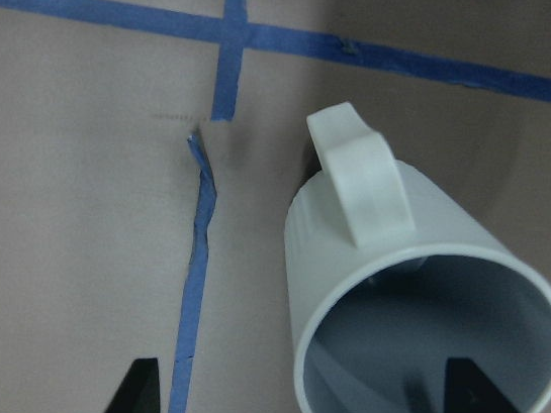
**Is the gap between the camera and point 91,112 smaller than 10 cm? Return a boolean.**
False

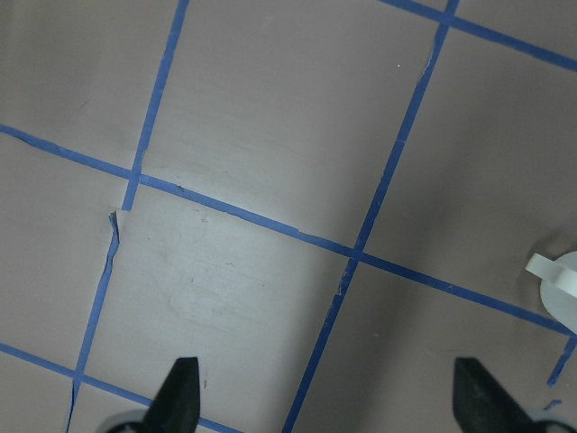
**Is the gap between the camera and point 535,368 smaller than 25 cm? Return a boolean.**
False

